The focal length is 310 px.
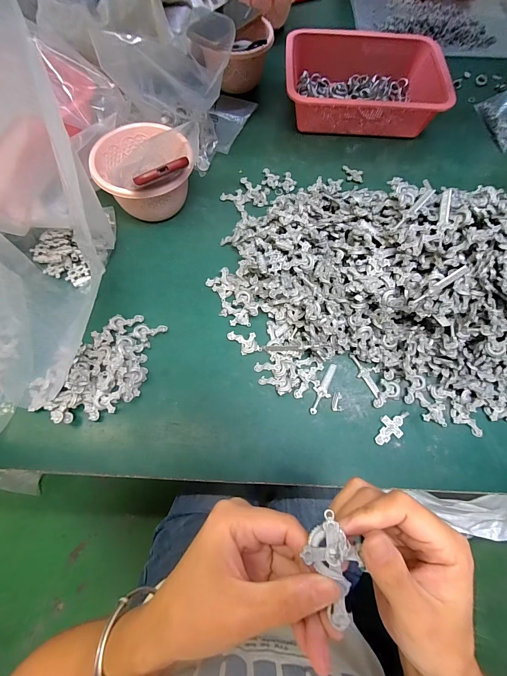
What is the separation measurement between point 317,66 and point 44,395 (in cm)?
82.8

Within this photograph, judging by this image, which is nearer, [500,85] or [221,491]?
[221,491]

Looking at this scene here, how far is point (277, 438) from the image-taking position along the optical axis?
0.40m

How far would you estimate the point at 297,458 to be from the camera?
386mm

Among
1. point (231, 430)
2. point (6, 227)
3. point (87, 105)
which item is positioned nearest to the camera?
point (231, 430)

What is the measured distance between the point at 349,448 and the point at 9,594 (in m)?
1.15

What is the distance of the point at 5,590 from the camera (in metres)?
0.91

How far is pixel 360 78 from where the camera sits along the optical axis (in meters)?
0.67

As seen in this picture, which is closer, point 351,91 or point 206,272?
point 206,272

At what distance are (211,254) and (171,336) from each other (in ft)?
0.50

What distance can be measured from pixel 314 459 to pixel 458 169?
24.79 inches

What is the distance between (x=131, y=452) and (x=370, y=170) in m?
0.63

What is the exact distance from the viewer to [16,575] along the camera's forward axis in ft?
3.02

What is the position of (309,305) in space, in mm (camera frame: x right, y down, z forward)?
(74, -43, 408)

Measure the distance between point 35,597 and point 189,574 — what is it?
1.13 meters

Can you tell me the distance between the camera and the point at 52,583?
919 mm

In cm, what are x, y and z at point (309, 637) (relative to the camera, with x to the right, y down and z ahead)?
(2.9, 15.6, 16.1)

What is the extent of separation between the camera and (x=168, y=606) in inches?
6.80

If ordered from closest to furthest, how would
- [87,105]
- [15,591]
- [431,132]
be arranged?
[87,105] < [431,132] < [15,591]

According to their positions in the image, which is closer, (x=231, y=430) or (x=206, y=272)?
(x=231, y=430)

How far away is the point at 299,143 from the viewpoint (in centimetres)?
62.0

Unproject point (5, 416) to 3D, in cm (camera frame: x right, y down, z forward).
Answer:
(-31.8, 10.0, 39.8)

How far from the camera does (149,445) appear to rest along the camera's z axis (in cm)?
38.7
